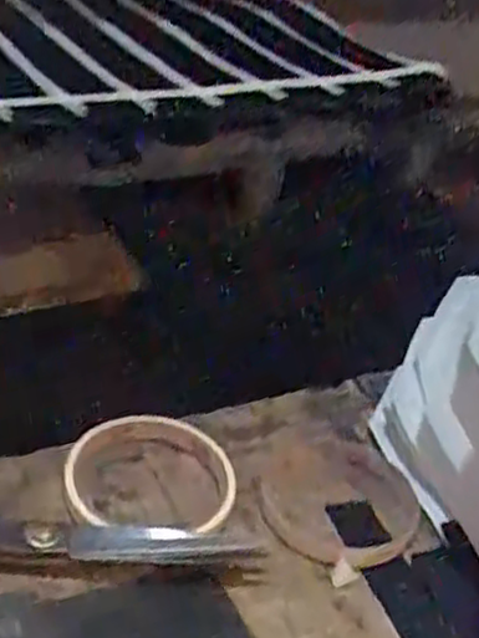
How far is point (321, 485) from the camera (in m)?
0.470
